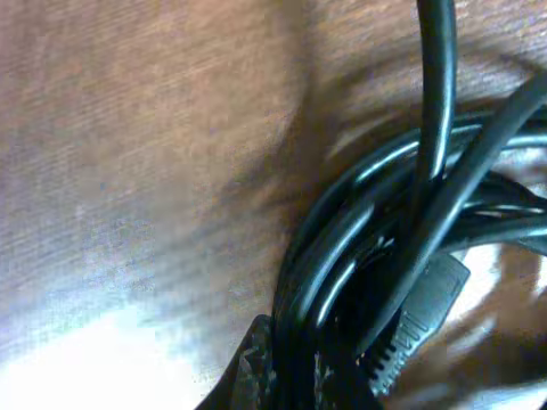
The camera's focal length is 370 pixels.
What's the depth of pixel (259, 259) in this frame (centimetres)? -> 10.3 centimeters.
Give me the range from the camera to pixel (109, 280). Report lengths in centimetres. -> 10.4 centimeters.
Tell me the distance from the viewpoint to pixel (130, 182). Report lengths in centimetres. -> 9.6 centimeters.
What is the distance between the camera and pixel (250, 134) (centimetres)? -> 9.3 centimeters.
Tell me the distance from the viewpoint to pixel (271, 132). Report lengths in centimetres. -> 9.3 centimeters.
